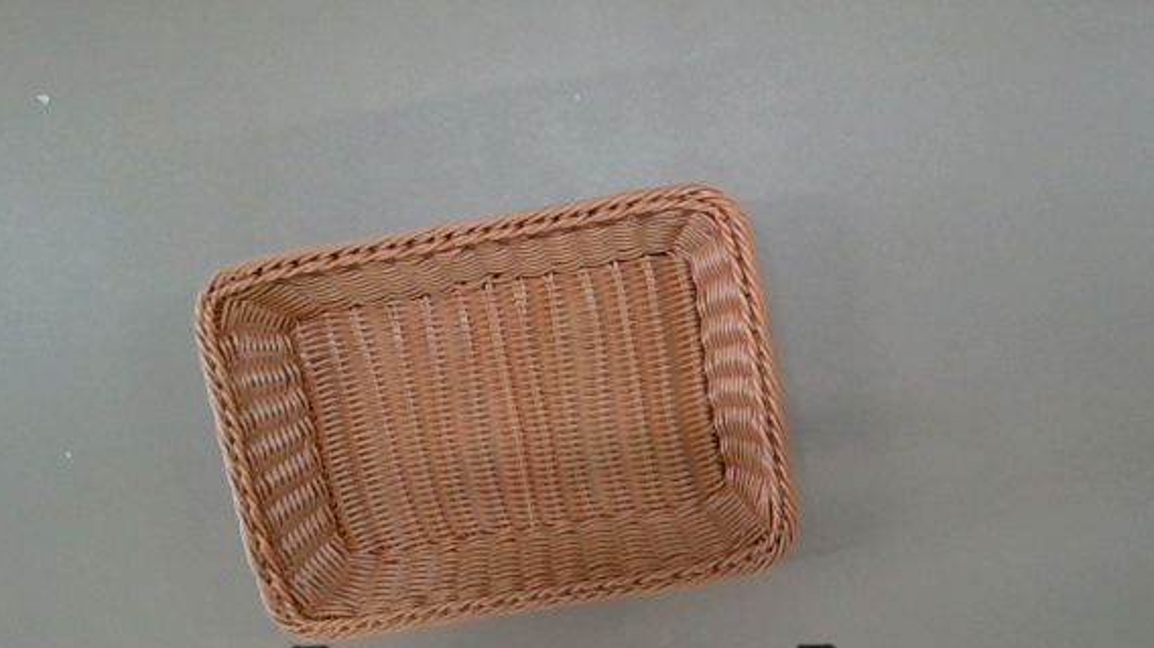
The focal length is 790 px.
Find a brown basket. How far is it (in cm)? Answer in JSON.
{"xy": [513, 413], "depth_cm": 54.5}
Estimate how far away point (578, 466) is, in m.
0.549
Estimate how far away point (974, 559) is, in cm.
55.3
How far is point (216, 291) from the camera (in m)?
0.473
